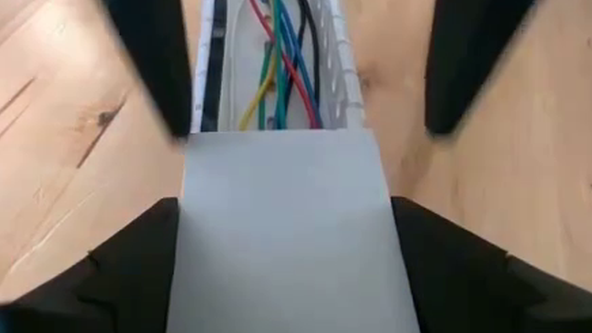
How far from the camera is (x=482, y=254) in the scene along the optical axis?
0.260 ft

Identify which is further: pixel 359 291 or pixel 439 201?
pixel 439 201

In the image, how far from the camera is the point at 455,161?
6.91 inches

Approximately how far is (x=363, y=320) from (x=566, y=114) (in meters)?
0.15

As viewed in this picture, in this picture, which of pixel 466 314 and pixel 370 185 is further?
pixel 370 185

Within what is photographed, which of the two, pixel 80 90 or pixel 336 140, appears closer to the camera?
pixel 336 140

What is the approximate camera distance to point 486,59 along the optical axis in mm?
98

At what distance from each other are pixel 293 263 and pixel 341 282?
10 millimetres

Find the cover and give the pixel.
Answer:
(284,260)

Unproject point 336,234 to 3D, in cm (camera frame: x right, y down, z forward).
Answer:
(0.8, 1.4, 9.6)

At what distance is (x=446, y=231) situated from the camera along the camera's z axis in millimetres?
89

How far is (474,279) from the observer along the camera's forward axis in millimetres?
75

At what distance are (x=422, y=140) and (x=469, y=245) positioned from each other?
0.10 metres

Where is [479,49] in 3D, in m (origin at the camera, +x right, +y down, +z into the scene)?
(0.038, -0.025, 0.097)

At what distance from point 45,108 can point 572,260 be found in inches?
8.41

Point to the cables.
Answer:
(268, 30)

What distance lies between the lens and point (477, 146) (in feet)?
0.59

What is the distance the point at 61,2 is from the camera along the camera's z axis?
0.792 ft

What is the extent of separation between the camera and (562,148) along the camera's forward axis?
180mm
